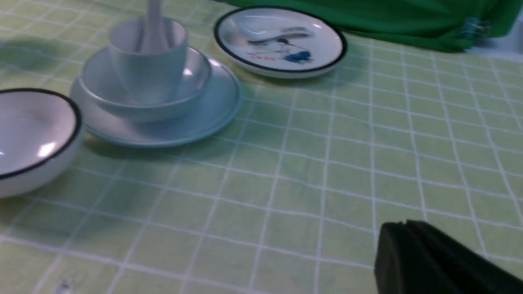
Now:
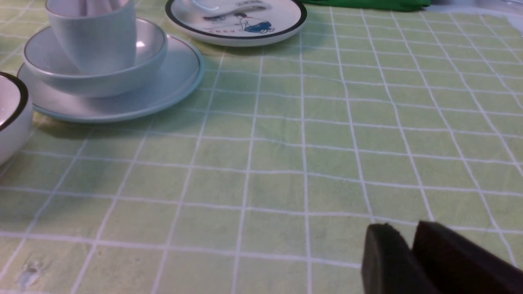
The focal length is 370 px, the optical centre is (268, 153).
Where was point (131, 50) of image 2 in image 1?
[178, 80]
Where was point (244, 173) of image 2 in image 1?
[264, 210]
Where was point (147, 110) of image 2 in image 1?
[183, 139]
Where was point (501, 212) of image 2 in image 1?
hidden
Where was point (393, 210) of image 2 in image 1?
hidden
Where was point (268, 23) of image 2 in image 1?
[308, 53]
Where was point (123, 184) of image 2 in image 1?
[154, 208]
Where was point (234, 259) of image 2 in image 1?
out of view
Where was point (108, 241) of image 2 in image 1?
[137, 264]
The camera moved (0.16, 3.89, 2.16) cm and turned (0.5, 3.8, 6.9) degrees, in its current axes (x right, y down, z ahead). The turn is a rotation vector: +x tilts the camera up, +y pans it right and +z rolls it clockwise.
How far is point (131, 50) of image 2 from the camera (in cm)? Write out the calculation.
Match in image 1: (178, 80)
Lens distortion: small
Without the rotation = (178, 80) rotated by (-0.5, -3.8, -6.9) degrees = (144, 95)
Parallax in y = 95 - 50 = 45 px
Pixels from centre = 95 - 153 = -58 px
Depth = (focal length × move down - pixels from centre × move ahead) / parallax = (370 × 3.89 - (-58) × 2.16) / 45 = (1439.3 - (-125.28)) / 45 = 1564.58 / 45 = 34.8 cm
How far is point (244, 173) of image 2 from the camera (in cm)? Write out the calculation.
Match in image 1: (264, 210)
Lens distortion: small
Without the rotation = (264, 210) rotated by (-0.5, -3.8, -6.9) degrees = (247, 215)
Parallax in y = 215 - 173 = 42 px
Pixels from centre = 215 - 153 = 62 px
Depth = (focal length × move down - pixels from centre × move ahead) / parallax = (370 × 3.89 - 62 × 2.16) / 42 = (1439.3 - 133.92) / 42 = 1305.38 / 42 = 31.1 cm
